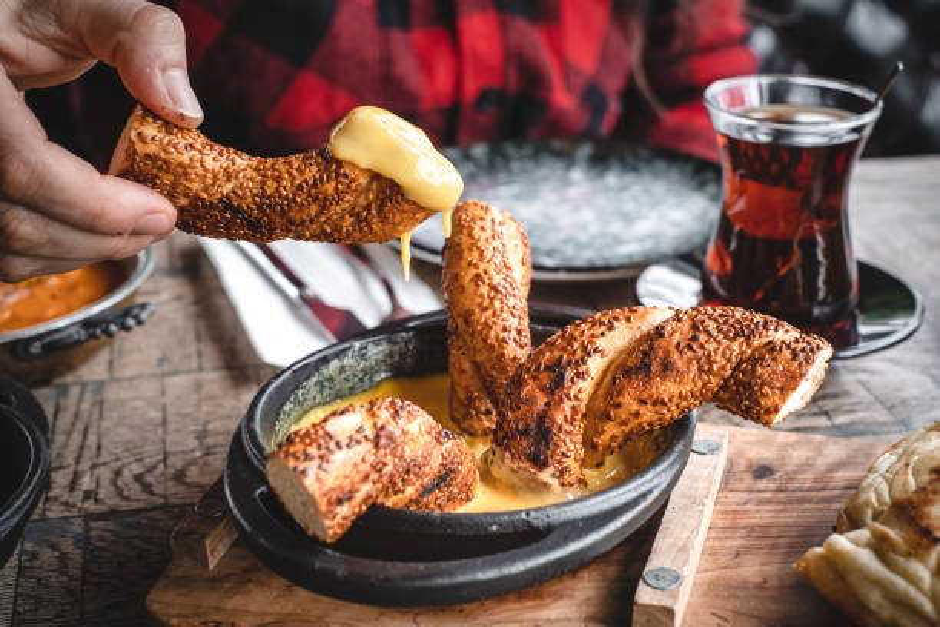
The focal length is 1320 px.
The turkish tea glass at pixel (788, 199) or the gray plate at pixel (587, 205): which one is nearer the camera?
The turkish tea glass is the nearer one.
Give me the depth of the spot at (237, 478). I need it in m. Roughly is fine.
The depth is 0.42 metres.
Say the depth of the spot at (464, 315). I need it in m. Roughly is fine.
It's about 0.47 metres away.
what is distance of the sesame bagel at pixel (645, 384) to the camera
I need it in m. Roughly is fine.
I'd say 0.42 metres.
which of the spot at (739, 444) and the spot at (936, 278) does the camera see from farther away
The spot at (936, 278) is further.
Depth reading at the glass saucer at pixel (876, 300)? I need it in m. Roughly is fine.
Looks like 0.58 metres.
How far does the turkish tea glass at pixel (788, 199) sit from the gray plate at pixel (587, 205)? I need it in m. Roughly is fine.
Around 0.17 metres, point to point.
